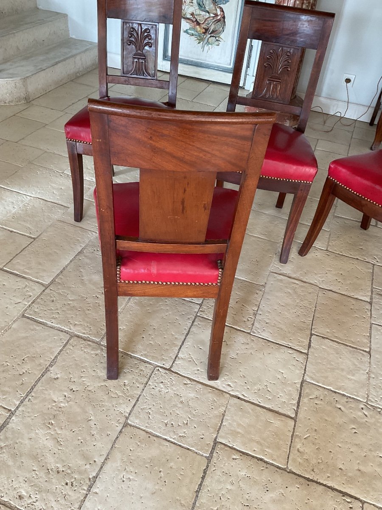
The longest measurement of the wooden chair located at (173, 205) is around 0.80 meters.
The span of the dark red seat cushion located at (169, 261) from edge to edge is 0.42 meters.
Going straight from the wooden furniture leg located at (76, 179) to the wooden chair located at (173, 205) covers 1.11 meters.
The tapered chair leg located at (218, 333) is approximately 0.04 meters in width.
